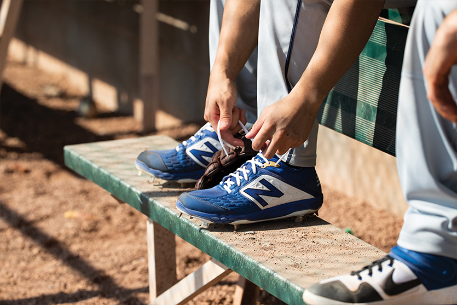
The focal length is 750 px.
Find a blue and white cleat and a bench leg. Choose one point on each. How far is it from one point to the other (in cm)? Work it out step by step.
Blue and white cleat: at (256, 194), depth ≈ 139.2 cm
Bench leg: at (160, 259), depth ≈ 185.9 cm
Difference in the image plane ≈ 28.9 cm
Depth difference = 185.9 - 139.2 = 46.7 cm
Distance = √(difference in the image plane² + depth difference²) = √(28.9² + 46.7²) = 54.9 cm
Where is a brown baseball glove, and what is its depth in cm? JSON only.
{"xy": [225, 163], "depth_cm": 150.3}
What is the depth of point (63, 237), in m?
2.35
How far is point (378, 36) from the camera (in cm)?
154.5
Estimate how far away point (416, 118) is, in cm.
114.3
